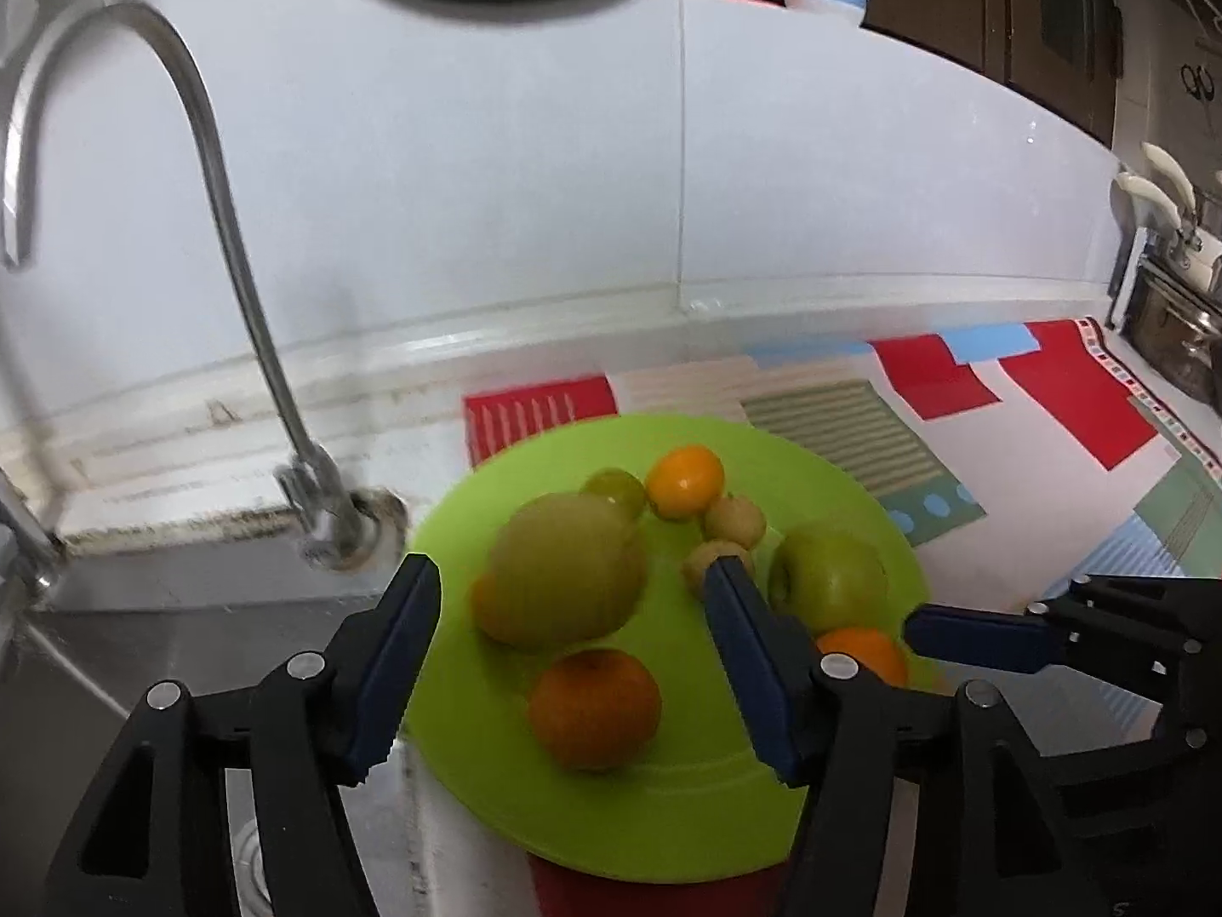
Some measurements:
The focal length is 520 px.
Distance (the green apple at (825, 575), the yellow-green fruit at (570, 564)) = 9 cm
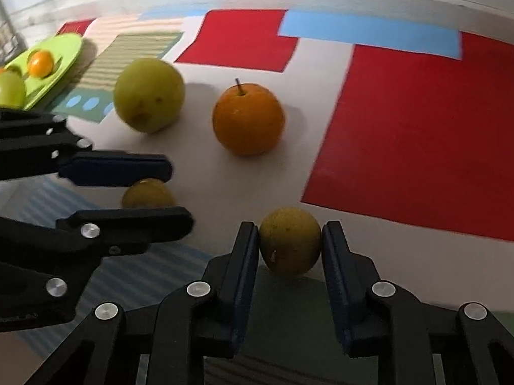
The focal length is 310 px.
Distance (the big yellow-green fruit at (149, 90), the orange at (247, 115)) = 7 cm
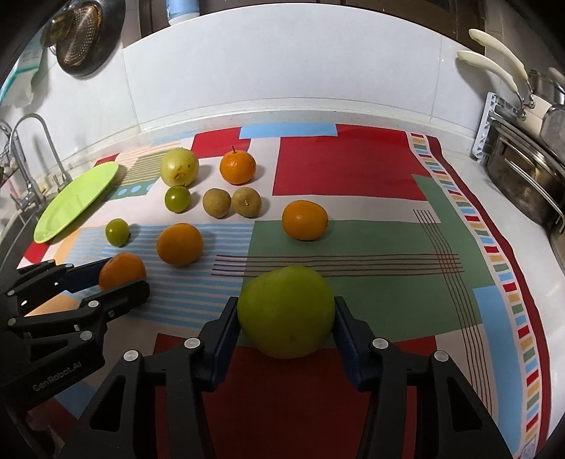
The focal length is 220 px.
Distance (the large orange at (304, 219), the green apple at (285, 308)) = 9 cm
